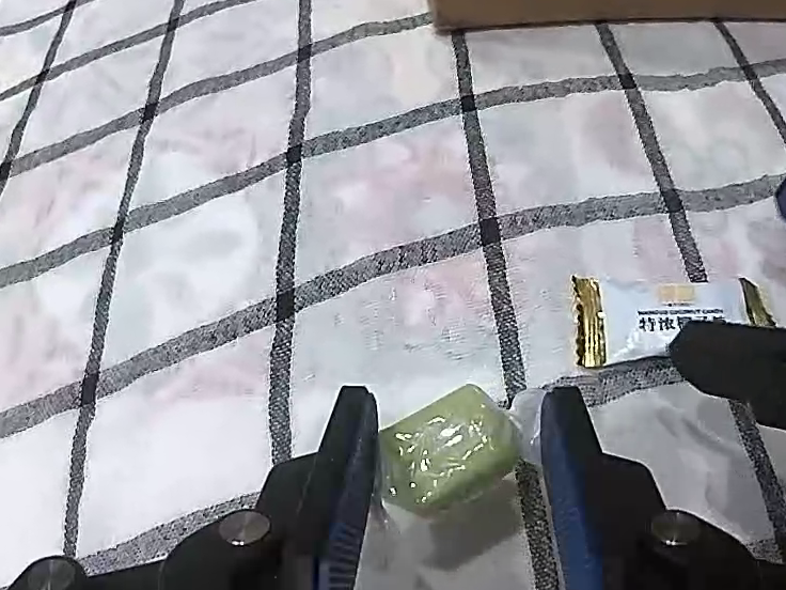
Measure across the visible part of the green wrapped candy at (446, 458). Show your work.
Physical span: about 1.9 cm
Opposite edges: (420, 408), (469, 501)
Span in the image = sqrt((469 - 420)^2 + (501 - 408)^2) = 105 px
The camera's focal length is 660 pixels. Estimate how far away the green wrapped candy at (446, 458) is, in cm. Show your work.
Distance = focal length * physical span / span in the image = 660 * 1.9 / 105 = 11.9 cm
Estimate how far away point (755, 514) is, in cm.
14.2
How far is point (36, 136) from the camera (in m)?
0.212
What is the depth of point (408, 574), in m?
0.135
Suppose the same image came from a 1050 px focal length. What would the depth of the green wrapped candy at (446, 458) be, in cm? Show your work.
Distance = focal length * physical span / span in the image = 1050 * 1.9 / 105 = 19.0 cm
